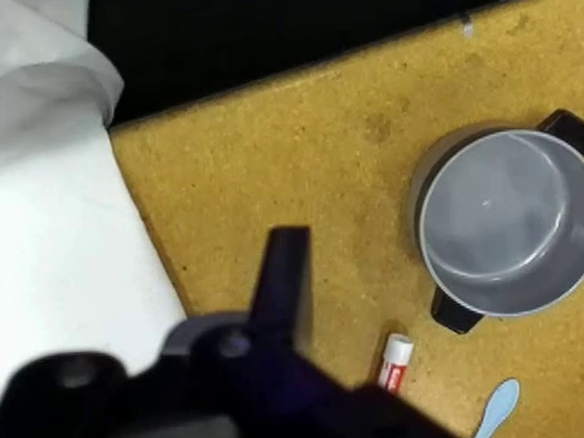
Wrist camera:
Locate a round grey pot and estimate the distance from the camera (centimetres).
(513,220), 61 cm
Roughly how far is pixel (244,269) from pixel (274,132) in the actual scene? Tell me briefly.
Straight line: 10 cm.
